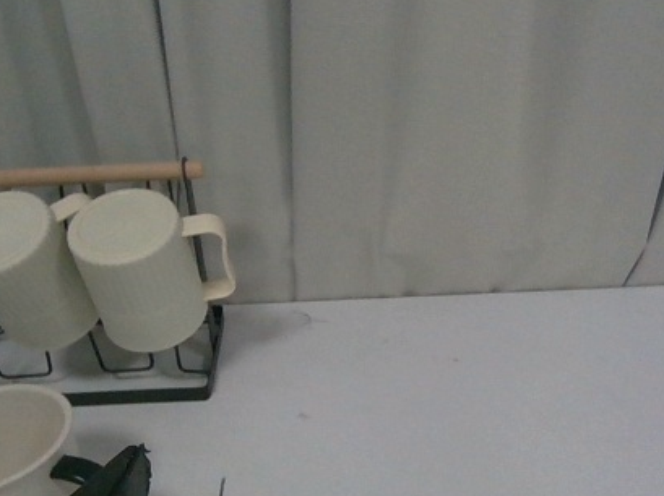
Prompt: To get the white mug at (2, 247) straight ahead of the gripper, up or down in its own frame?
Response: Down

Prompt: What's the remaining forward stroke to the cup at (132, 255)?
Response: 30.1 cm

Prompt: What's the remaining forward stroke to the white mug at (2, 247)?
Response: 30.6 cm

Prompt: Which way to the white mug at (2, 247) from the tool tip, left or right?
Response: Left

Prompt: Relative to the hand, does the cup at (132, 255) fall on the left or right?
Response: Left

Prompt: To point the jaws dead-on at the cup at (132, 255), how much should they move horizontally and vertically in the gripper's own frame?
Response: Left 13.9 cm and down 11.2 cm

